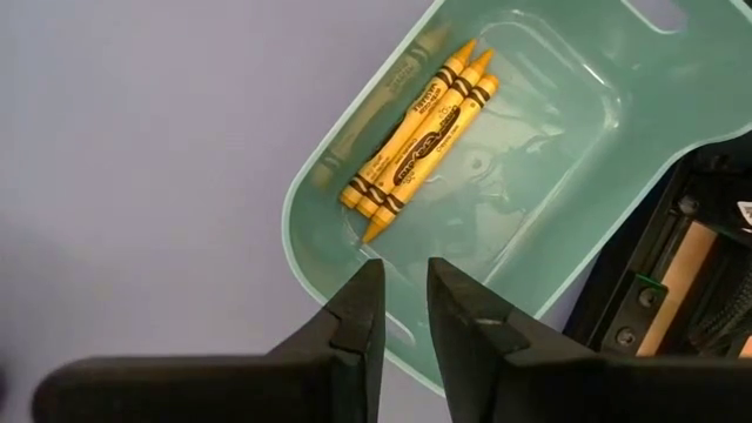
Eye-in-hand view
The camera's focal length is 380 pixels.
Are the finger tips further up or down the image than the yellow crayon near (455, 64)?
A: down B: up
A: down
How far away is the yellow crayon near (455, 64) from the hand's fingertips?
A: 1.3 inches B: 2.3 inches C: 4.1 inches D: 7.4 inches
C: 4.1 inches
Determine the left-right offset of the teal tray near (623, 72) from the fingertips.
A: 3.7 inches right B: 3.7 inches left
A: 3.7 inches right
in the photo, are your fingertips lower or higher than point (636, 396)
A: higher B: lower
A: higher
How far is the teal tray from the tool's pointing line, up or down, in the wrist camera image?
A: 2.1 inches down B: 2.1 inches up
B: 2.1 inches up
